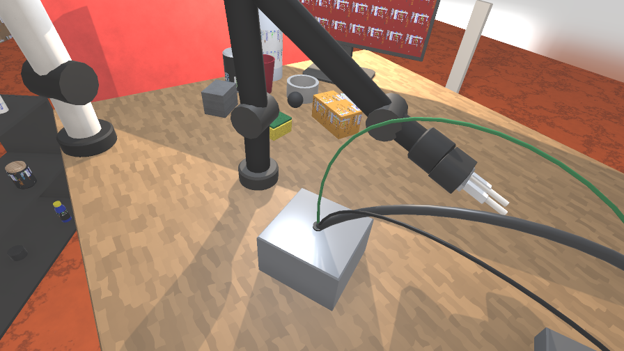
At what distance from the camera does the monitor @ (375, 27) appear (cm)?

Depth: 97 cm.

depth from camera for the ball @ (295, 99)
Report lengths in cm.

About 88 cm.

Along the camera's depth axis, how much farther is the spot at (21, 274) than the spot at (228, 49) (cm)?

By about 47 cm.

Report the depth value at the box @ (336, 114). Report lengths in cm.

About 77 cm.

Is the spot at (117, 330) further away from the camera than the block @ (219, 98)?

no

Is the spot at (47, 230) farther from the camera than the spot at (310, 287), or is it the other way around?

The spot at (47, 230) is further.

